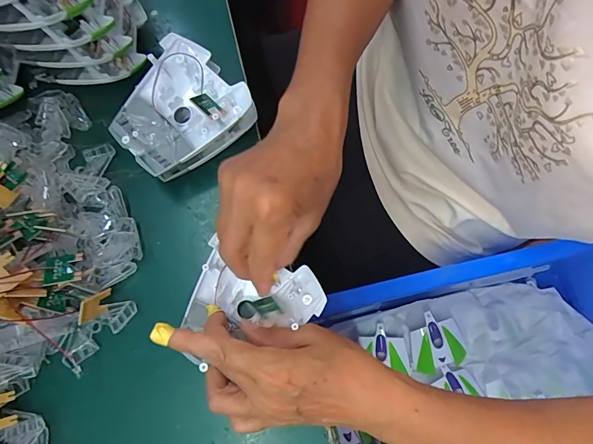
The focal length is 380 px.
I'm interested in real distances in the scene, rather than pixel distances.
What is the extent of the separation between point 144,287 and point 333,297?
17.6 cm

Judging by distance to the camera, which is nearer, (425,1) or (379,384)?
(379,384)

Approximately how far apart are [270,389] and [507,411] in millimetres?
162

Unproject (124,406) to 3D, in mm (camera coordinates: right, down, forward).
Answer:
(-138, 149, 307)

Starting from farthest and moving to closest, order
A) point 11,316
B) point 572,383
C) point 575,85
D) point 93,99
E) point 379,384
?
point 572,383
point 93,99
point 11,316
point 379,384
point 575,85

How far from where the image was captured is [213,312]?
301 millimetres

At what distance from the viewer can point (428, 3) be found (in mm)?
297

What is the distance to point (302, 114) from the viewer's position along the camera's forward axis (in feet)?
0.868

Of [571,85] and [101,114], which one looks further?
[101,114]

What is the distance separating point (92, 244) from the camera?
0.325 meters

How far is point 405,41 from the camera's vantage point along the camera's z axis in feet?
1.172

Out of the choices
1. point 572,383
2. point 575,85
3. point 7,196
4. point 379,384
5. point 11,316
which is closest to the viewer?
point 575,85

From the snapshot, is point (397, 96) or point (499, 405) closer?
point (499, 405)

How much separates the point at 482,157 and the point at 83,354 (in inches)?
14.88

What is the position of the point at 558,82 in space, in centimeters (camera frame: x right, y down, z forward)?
(15.2, -8.1, 21.8)

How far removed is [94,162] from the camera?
349mm

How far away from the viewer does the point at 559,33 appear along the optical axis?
0.208 meters

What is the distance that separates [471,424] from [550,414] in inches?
2.24

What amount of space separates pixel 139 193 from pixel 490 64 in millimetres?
312

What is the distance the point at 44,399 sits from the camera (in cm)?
30.7

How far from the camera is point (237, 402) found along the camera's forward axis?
10.32 inches

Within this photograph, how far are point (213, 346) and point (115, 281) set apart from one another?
0.127 metres

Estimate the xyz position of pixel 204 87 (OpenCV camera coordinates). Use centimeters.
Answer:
(-8.2, -12.0, 34.6)
